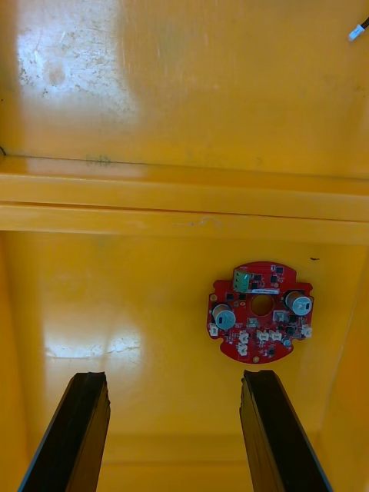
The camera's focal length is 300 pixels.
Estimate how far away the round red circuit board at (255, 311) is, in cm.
26.2
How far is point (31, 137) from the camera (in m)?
0.214
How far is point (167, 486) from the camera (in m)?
0.307
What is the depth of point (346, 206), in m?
0.173
